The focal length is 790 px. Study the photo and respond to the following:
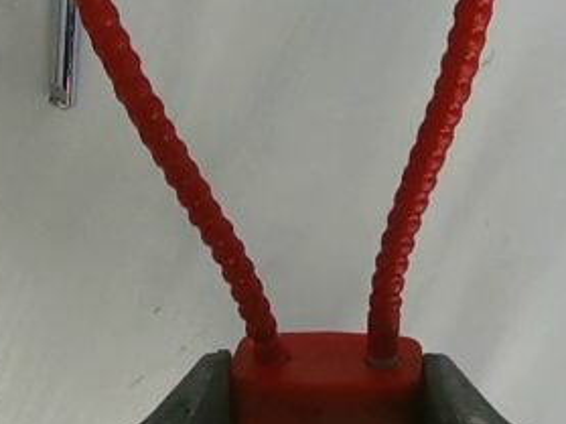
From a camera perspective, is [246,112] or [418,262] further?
[418,262]

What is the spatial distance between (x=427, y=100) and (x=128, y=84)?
0.206m

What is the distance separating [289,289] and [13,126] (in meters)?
0.125

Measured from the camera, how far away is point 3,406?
0.720 ft

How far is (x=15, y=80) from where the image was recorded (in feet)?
0.630

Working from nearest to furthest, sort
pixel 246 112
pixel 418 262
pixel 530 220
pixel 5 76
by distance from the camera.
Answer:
pixel 5 76 < pixel 246 112 < pixel 418 262 < pixel 530 220

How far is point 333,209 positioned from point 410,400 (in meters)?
0.166

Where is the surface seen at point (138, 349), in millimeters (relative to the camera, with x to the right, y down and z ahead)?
(-45, 43, 248)

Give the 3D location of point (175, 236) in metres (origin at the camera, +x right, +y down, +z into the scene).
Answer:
(-0.032, 0.008, 0.242)

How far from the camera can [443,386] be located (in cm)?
12.1

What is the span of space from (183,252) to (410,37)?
11.6 centimetres

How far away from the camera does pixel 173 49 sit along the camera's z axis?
0.220 meters

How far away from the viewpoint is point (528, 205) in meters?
0.402

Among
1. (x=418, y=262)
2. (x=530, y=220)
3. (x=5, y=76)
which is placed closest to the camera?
(x=5, y=76)

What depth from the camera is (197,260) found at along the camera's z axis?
0.252 meters

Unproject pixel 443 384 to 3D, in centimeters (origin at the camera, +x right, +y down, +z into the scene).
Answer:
(2.5, 2.7, 12.2)

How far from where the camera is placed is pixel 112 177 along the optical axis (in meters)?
0.220

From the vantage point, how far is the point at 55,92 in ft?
0.646

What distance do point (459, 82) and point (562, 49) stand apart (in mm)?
280

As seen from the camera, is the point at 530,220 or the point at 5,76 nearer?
the point at 5,76

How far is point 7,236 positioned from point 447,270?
0.220 meters

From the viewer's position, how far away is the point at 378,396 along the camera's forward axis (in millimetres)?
127
